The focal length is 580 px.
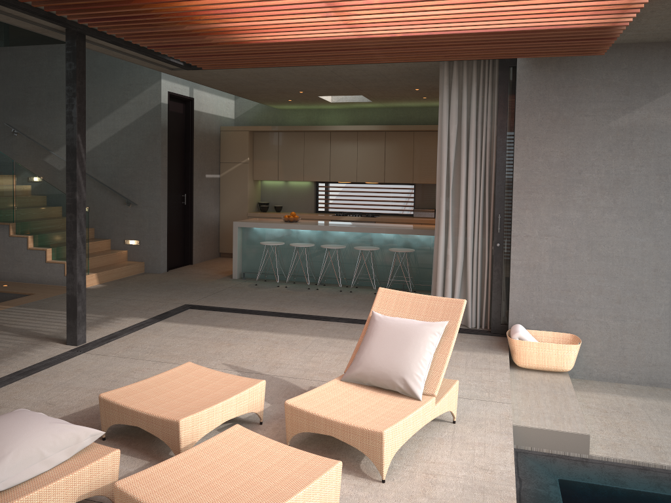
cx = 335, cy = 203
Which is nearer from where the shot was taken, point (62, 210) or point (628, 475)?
point (628, 475)

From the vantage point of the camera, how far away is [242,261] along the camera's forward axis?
30.2 ft

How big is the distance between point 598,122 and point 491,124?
3.59ft

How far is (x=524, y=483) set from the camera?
3761mm

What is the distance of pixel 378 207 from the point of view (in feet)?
37.0

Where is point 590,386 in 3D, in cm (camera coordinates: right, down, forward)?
(243, 175, 553)

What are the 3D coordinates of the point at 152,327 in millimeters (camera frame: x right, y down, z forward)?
(-1970, 1337, 6229)

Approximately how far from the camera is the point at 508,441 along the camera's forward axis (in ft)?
12.0

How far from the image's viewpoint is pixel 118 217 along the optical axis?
9616 millimetres

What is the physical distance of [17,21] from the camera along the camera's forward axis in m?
5.12

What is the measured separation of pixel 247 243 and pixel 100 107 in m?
3.38

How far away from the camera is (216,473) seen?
2693 mm

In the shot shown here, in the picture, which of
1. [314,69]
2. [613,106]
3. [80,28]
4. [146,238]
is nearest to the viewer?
[80,28]

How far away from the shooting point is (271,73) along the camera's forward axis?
745 centimetres

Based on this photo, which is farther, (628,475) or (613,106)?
(613,106)

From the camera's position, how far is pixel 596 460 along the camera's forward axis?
407cm

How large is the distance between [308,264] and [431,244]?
71.2 inches

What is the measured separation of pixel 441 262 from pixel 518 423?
7.65 ft

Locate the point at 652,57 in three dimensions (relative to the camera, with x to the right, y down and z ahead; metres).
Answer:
(2.98, -1.37, 5.43)

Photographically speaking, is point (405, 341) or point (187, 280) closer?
point (405, 341)

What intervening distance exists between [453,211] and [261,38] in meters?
2.94

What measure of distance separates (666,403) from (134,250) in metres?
7.73

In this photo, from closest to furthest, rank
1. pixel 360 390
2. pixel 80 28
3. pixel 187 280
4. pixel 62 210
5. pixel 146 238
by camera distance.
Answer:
1. pixel 360 390
2. pixel 80 28
3. pixel 62 210
4. pixel 187 280
5. pixel 146 238
